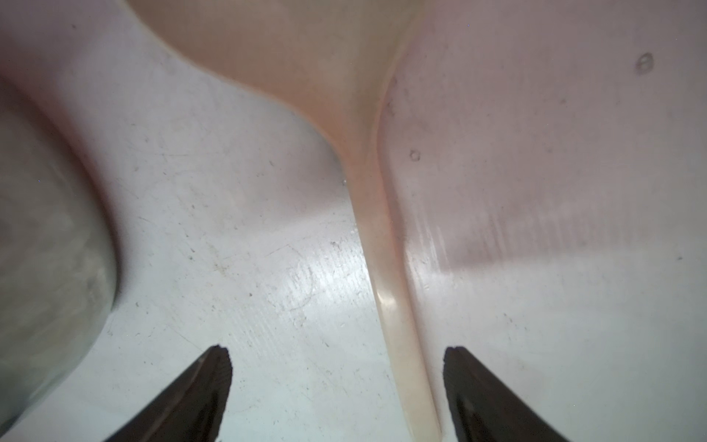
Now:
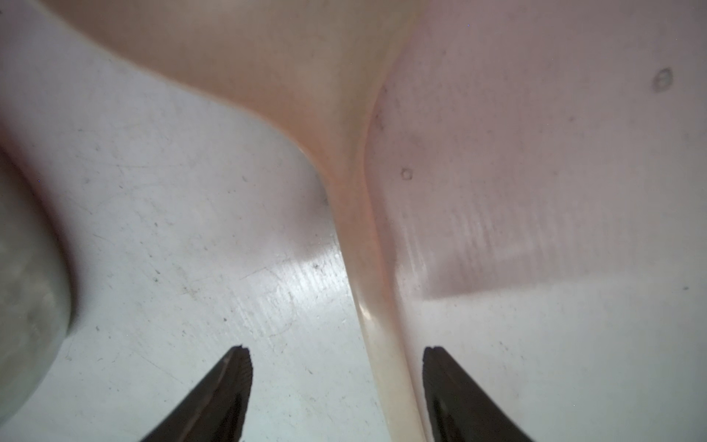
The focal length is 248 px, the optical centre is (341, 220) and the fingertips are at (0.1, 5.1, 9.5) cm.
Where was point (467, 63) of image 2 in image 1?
[467, 55]
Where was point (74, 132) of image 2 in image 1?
[128, 126]
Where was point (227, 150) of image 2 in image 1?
[257, 138]
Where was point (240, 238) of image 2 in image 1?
[266, 217]
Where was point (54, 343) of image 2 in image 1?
[102, 314]
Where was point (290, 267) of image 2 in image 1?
[310, 244]
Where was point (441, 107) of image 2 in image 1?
[445, 94]
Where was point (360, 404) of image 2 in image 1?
[373, 377]
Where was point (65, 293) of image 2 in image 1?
[112, 270]
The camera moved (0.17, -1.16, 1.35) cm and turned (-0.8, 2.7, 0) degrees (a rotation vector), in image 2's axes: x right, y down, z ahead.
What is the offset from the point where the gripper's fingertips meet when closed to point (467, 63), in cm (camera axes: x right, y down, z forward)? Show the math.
Same point in image 1: (467, 55)
Lens distortion: small
Without the rotation = (467, 55) rotated by (0.8, -2.7, 0) degrees = (454, 54)
Shift in x = 454 − 467 = -13 px
Pixels from centre = 454 − 341 = 113 px
Depth = (focal length × move right − pixels from centre × move ahead) ÷ shift = (248 × 0.17 − 113 × 1.35) ÷ (-13) = (42.16 − 152.55) ÷ (-13) = -110.39 ÷ (-13) = 8.5 cm
Right of the camera ≈ 4.4 cm
Down from the camera ≈ -5.1 cm
Offset = (right, down, depth) − fingertips = (4.4, -5.1, 8.5) − (0.1, 5.1, 9.5) = (4.3, -10.2, -1.0) cm
Between the fingers? no
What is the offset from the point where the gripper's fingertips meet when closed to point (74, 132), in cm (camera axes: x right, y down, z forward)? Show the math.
Same point in image 1: (128, 126)
Lens distortion: small
Without the rotation = (128, 126) rotated by (0.8, -2.7, 0) degrees = (106, 118)
Shift in x = 106 − 74 = 32 px
Pixels from centre = 106 − 341 = -235 px
Depth = (focal length × move right − pixels from centre × move ahead) ÷ shift = (248 × 0.17 − (-235) × 1.35) ÷ 32 = (42.16 − (-317.25)) ÷ 32 = 359.41 ÷ 32 = 11.2 cm
Right of the camera ≈ -12.1 cm
Down from the camera ≈ -3.7 cm
Offset = (right, down, depth) − fingertips = (-12.1, -3.7, 11.2) − (0.1, 5.1, 9.5) = (-12.2, -8.8, 1.7) cm
Between the fingers? no
